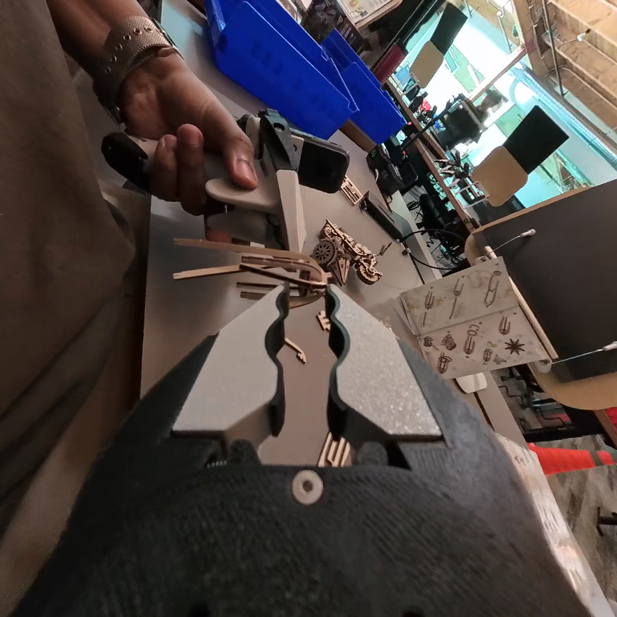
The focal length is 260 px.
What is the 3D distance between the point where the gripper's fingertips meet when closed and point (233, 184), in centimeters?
8.4

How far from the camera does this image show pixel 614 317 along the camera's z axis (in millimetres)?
380

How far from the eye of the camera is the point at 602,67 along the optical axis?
4172mm

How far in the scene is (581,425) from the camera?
1.379m

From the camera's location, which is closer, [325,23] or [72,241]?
[72,241]

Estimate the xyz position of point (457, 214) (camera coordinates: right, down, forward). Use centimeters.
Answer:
(107.3, -67.8, 186.2)

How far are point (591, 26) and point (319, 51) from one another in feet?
21.821

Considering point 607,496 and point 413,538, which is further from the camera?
point 607,496

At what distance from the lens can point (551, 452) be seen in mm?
2258

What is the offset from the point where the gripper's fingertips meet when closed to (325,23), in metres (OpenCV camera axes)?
(0.056, -0.919, 0.696)

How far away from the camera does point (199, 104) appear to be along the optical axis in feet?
0.605

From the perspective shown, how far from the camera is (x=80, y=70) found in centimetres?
28.3

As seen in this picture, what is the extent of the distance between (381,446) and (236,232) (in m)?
0.164

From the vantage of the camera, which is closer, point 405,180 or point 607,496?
point 405,180

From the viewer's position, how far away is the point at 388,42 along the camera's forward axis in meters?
1.085

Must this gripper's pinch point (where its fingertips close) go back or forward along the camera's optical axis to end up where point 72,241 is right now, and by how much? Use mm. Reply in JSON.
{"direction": "back", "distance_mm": 21}

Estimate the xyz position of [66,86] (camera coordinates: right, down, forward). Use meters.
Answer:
(-0.126, -0.115, 0.135)

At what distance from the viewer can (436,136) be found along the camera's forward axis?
258.9 cm

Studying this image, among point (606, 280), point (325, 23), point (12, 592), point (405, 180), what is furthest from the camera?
point (325, 23)

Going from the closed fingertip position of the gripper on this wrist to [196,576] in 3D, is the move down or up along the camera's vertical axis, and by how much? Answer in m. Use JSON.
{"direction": "down", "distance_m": 0.055}

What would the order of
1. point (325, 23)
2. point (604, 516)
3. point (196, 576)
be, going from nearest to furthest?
point (196, 576) < point (325, 23) < point (604, 516)

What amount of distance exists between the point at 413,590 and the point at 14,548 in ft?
0.654

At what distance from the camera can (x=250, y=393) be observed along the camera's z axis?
0.073m

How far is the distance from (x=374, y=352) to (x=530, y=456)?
0.724m

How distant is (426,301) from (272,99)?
493mm

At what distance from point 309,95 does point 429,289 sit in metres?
0.448

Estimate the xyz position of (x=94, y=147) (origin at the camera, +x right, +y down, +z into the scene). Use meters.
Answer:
(-0.199, -0.150, 0.242)
